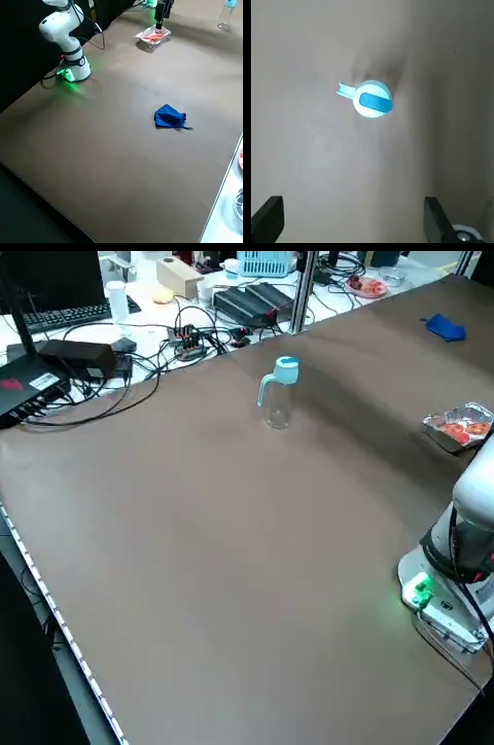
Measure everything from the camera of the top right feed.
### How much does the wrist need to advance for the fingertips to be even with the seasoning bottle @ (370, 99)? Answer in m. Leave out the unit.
0.234

